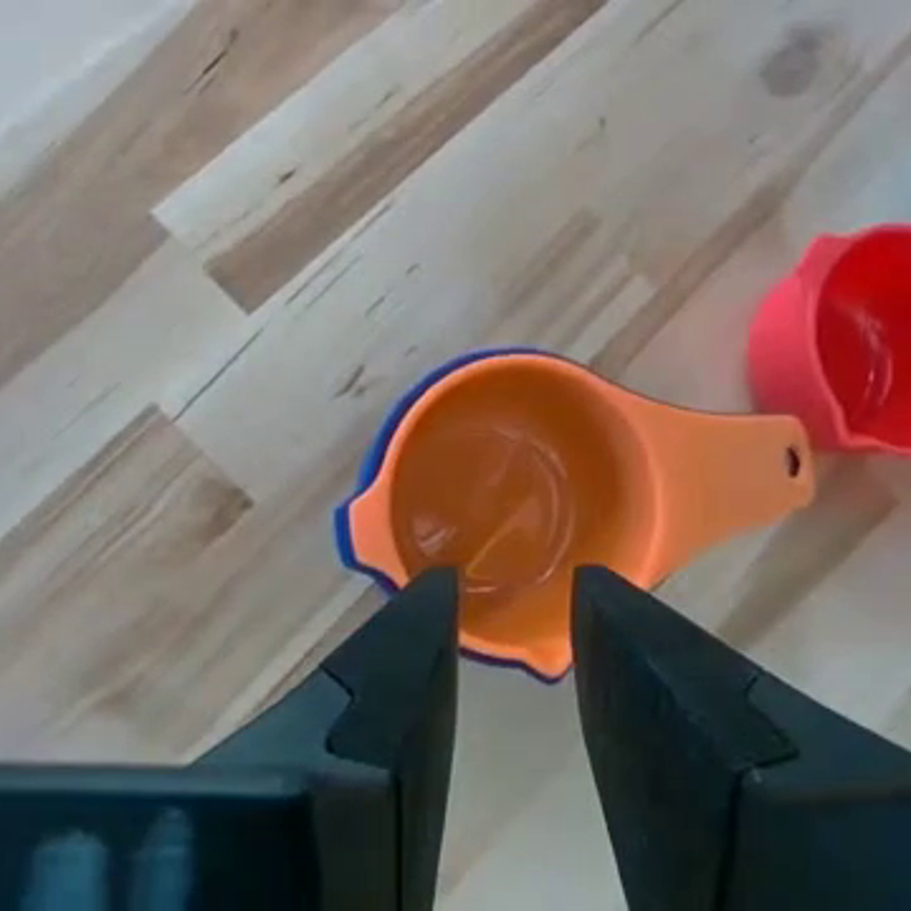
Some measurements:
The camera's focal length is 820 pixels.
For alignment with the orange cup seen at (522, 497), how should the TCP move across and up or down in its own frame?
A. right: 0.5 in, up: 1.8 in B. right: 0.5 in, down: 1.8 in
B
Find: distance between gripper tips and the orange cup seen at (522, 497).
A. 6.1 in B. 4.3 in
A
